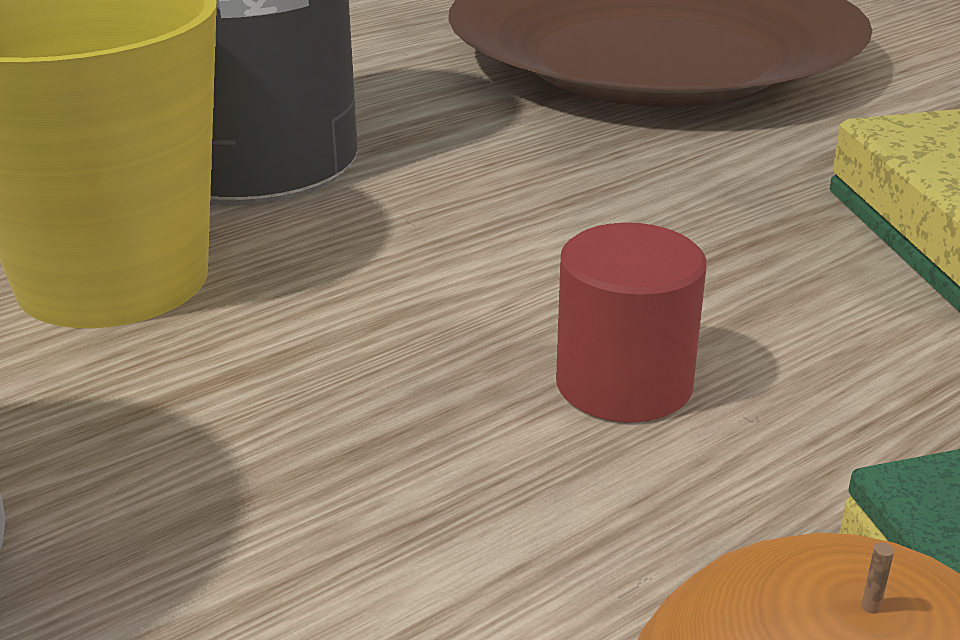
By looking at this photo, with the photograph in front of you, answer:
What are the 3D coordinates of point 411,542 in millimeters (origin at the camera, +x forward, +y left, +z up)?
(261, 15, -48)

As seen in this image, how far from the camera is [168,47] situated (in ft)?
0.98

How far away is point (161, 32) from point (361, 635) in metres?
0.20

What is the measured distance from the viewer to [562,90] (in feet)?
1.61

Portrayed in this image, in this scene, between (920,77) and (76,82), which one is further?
(920,77)

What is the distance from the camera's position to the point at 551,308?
34.4 centimetres

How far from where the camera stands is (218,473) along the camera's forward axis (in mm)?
281

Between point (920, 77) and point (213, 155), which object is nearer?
point (213, 155)

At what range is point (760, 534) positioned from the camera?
26.2 cm

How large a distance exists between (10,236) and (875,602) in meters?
0.25

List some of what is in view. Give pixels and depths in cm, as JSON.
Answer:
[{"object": "cylinder", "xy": [629, 321], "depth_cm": 28.1}]

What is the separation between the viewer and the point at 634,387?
29.0cm

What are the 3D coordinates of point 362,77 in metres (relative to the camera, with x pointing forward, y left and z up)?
(0.504, 0.049, 0.101)

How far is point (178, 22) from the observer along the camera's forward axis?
1.130 ft

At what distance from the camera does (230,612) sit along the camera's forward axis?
0.797 feet

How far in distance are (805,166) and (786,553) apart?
27.7 centimetres

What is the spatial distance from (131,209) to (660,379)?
143 millimetres

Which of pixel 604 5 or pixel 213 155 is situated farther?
pixel 604 5
